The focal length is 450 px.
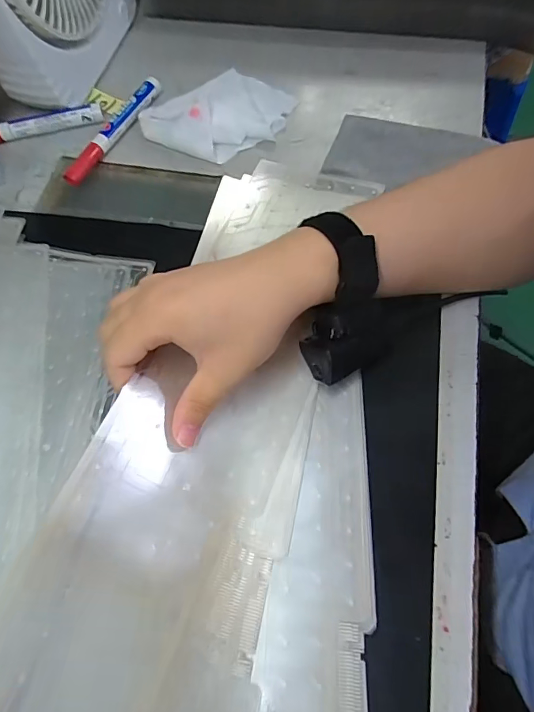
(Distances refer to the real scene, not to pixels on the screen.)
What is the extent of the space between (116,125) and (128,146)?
0.070ft

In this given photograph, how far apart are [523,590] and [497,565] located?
0.03 metres

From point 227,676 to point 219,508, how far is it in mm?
84

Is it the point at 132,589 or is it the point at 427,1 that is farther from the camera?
the point at 427,1

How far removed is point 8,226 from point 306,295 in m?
0.28

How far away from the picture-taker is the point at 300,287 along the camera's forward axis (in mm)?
262

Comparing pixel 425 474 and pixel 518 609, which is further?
pixel 518 609

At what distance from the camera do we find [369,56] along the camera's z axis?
47.0 centimetres

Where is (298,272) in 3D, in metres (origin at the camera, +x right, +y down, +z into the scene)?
(0.018, -0.049, 0.262)

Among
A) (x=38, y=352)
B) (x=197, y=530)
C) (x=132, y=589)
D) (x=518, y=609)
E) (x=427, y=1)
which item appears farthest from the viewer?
(x=427, y=1)

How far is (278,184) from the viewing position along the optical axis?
1.261 ft

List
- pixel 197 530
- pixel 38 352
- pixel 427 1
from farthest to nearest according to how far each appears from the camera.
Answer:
1. pixel 427 1
2. pixel 38 352
3. pixel 197 530

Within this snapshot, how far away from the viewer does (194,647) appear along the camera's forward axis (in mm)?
245

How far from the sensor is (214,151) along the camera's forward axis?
416mm

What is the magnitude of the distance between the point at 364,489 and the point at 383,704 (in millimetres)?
109

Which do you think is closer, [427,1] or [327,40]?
[427,1]

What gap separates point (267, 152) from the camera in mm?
416

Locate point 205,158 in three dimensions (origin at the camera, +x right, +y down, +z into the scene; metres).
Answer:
(-0.059, -0.187, 0.417)

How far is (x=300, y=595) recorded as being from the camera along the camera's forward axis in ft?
0.87

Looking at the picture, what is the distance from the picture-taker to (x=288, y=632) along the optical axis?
0.26 m

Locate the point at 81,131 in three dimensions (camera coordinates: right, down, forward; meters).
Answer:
(-0.183, -0.222, 0.434)

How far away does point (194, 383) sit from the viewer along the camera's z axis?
273mm

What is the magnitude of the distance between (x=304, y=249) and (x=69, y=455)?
0.21 metres
